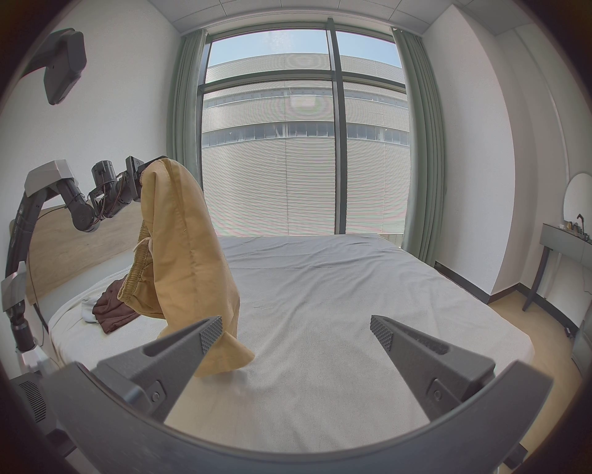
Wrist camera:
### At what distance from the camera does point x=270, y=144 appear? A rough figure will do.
142 cm

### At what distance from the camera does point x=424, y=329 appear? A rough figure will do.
35 cm

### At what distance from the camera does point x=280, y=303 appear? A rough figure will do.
55 cm

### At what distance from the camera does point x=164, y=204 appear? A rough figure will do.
22 cm

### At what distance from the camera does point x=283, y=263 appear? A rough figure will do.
88 cm

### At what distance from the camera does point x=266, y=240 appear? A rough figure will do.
134 cm

